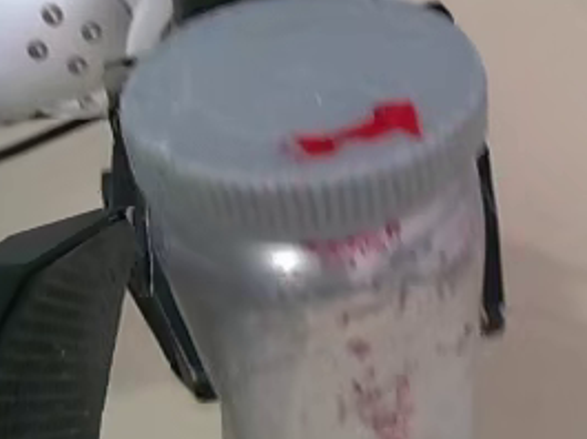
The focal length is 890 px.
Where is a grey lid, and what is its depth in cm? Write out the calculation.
Location: (238, 109)
Endpoints: (124, 133), (485, 97)
Size in the image = √((485 − 124)² + (133 − 97)²) = 363 px
Real size ≈ 4.1 cm
Distance from the camera = focal length × real size ÷ size in the image = 890 × 4.1 ÷ 363 = 10.1 cm
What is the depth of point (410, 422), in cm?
11.2
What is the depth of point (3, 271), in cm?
7.6
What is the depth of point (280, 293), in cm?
9.6
